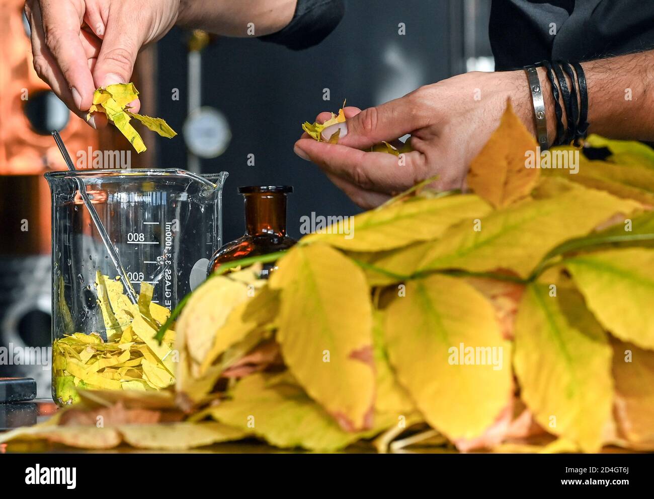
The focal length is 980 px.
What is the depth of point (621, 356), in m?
0.365
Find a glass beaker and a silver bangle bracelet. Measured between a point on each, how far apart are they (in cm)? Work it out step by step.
Glass beaker: pixel (149, 259), depth ≈ 64.4 cm
Silver bangle bracelet: pixel (538, 107), depth ≈ 62.0 cm
Difference in the image plane ≈ 27.0 cm
Depth difference = 64.4 - 62.0 = 2.4 cm
Distance = √(difference in the image plane² + depth difference²) = √(27.0² + 2.4²) = 27.1 cm
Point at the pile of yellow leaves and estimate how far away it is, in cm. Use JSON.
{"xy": [117, 350], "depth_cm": 56.9}
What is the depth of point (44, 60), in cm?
81.8
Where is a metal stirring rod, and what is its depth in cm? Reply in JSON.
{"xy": [97, 221], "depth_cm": 62.8}
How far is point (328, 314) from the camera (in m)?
0.358
